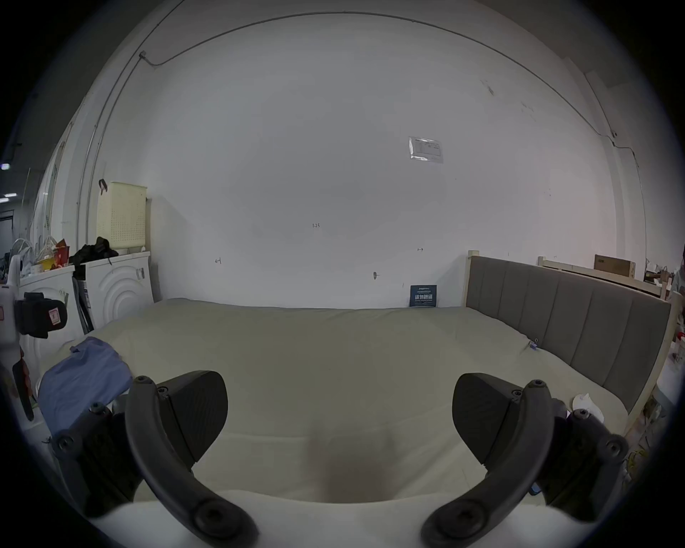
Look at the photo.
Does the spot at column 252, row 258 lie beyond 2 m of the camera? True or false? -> False
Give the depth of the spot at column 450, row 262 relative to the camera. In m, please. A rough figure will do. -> 1.16 m.
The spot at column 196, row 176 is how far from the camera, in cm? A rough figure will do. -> Roughly 104 cm from the viewpoint.
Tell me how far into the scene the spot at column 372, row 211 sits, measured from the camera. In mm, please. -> 1108 mm.
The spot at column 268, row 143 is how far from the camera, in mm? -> 1026 mm or so.
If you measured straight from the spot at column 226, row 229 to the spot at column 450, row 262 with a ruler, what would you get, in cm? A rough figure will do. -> ~141 cm
